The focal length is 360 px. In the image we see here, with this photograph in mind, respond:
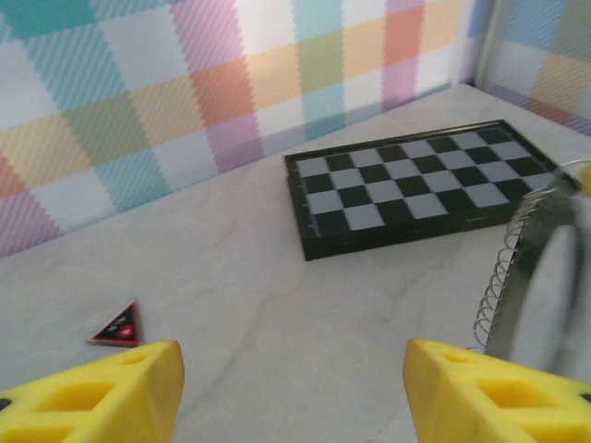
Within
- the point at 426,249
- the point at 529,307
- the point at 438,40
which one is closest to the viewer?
the point at 529,307

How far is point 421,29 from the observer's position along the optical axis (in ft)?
2.181

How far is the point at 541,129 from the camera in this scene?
61.2 cm

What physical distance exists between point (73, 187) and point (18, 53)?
18.4cm

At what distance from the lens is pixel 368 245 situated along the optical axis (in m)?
0.456

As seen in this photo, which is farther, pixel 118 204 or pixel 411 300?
pixel 118 204

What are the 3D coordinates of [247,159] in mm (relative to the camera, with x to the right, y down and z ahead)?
(-77, -113, 644)

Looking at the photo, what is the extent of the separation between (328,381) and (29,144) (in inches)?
18.63

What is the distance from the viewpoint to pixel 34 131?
1.525 ft

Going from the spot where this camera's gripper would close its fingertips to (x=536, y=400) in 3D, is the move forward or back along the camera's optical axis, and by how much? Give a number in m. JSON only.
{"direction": "back", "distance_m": 0.027}

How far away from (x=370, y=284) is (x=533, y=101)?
1.925 ft

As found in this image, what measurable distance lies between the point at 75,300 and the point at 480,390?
497mm

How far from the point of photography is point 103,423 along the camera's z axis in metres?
0.058

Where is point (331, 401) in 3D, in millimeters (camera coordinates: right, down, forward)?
(38, 167, 337)

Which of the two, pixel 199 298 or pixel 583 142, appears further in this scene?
pixel 583 142

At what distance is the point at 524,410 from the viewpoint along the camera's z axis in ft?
0.197

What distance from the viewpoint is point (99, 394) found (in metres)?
0.072

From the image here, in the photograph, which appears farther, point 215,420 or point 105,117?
point 105,117

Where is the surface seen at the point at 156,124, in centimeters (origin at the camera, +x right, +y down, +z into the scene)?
(-19.8, -14.6, 53.4)

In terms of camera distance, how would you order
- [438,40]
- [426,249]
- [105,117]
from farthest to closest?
[438,40]
[105,117]
[426,249]

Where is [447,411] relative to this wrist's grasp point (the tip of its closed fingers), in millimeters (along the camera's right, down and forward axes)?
(30, 2, -23)

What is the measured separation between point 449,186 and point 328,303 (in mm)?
224

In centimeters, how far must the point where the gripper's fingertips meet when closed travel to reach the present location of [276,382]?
29.0

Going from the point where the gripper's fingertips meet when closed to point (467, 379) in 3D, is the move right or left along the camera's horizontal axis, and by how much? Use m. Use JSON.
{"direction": "right", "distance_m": 0.033}

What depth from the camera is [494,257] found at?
0.434m

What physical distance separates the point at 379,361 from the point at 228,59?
1.481ft

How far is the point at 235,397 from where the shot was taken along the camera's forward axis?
34.9 cm
